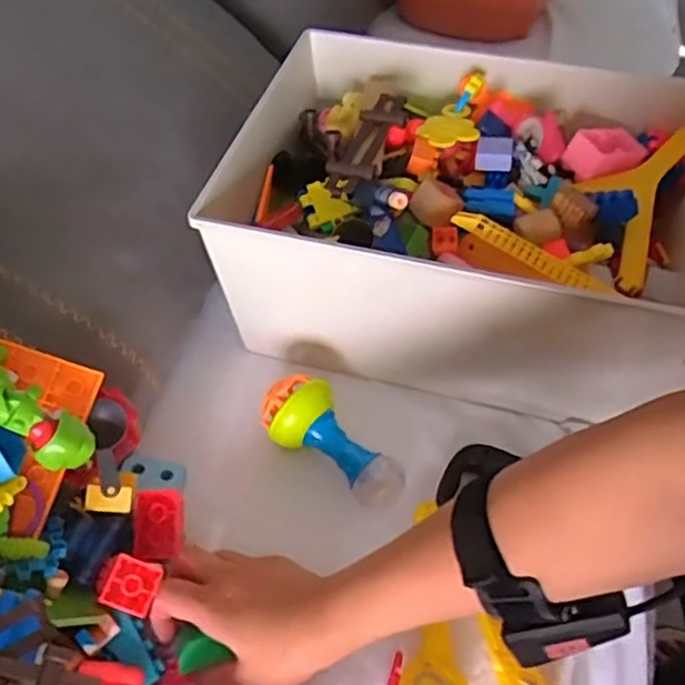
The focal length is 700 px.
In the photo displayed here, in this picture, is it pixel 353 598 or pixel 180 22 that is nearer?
pixel 353 598

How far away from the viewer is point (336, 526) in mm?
547

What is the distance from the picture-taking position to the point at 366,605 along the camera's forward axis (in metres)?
0.411

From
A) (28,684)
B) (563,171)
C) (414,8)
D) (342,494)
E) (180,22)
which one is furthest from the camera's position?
(414,8)

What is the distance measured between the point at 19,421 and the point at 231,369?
8.92 inches

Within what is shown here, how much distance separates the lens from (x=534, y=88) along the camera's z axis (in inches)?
26.18

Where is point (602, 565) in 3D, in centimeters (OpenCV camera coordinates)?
(12.6, 10.8, 34.4)

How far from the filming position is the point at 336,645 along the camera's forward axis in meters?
0.419

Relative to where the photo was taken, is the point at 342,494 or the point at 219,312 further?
the point at 219,312

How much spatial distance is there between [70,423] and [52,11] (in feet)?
1.253

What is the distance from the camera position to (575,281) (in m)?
0.533

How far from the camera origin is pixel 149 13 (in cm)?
67.3

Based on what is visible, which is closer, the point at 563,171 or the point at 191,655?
the point at 191,655

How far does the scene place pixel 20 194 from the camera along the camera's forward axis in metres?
0.540

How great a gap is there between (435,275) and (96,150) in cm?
32.2

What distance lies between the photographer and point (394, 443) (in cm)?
60.0

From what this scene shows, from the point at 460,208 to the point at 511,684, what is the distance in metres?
0.352

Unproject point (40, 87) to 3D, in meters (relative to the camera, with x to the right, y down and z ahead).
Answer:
(-0.255, -0.216, 0.578)

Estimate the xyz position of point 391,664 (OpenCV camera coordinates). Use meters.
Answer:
(0.034, 0.221, 0.492)

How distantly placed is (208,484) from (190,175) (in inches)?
11.17

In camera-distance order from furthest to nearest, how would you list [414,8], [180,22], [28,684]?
[414,8] → [180,22] → [28,684]

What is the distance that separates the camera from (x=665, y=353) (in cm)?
49.8

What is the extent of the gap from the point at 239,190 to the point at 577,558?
1.378 feet
